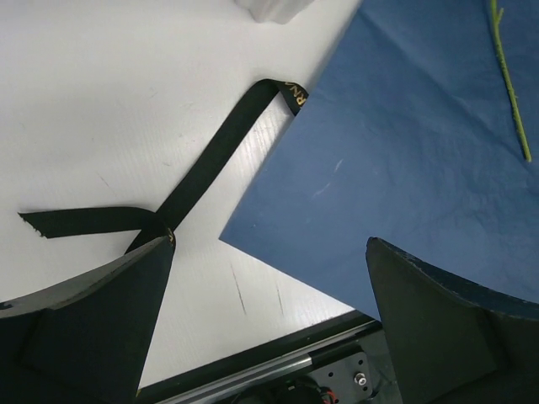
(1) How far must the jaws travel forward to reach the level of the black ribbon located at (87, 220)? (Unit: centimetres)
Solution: 9.5 cm.
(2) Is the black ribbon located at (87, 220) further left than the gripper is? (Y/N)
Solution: Y
